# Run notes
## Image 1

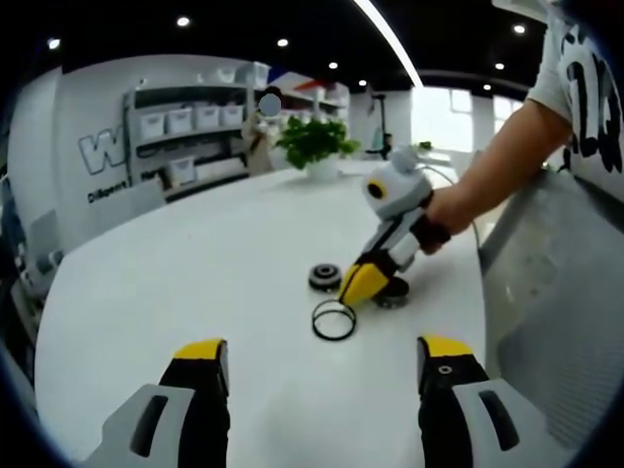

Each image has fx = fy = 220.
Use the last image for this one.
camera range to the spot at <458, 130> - 3.5 meters
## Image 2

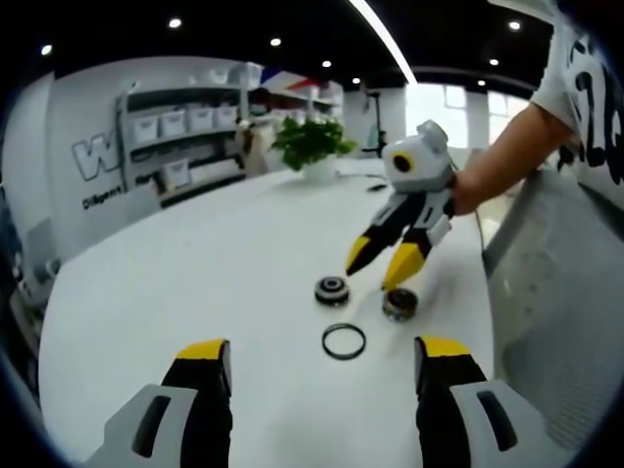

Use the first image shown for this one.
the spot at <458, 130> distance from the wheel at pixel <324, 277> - 5.1 meters
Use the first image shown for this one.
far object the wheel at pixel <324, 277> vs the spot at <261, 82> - the spot at <261, 82>
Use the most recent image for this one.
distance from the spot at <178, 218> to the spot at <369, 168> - 1.1 meters
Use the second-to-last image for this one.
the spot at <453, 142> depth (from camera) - 3.7 meters
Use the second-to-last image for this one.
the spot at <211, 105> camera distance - 2.2 meters
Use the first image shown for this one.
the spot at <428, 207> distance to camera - 0.2 meters
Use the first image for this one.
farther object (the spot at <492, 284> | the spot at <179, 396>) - the spot at <492, 284>
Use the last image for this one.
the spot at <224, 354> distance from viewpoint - 0.1 meters
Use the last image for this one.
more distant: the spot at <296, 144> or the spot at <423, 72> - the spot at <423, 72>
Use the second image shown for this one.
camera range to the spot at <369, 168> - 1.2 meters
